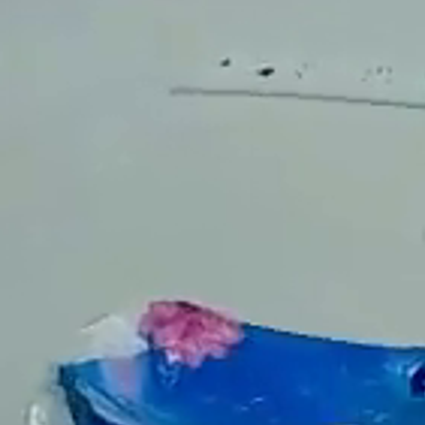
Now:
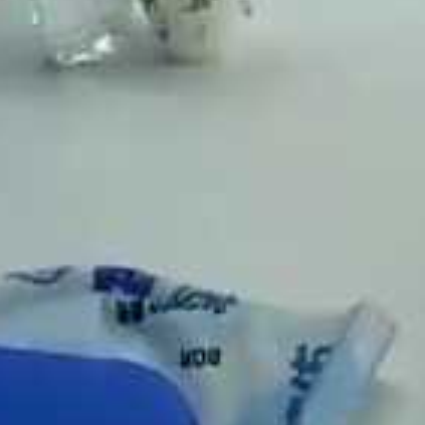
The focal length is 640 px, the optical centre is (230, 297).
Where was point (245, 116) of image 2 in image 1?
out of view
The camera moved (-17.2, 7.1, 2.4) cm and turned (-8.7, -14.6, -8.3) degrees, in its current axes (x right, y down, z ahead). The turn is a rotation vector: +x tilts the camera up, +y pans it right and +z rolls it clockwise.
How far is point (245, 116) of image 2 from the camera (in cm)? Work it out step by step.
In image 1: out of view, so can't triangulate
Estimated depth ≈ 27.0 cm
